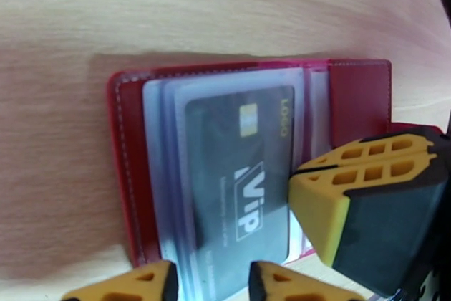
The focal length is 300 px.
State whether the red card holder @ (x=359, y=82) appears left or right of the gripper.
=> Right
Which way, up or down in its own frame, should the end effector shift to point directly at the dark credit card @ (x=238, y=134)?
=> Up
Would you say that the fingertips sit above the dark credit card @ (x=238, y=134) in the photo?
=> No
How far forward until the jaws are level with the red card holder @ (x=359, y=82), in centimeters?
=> ~8.2 centimeters
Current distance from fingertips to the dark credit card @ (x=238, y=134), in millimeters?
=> ~49 millimeters
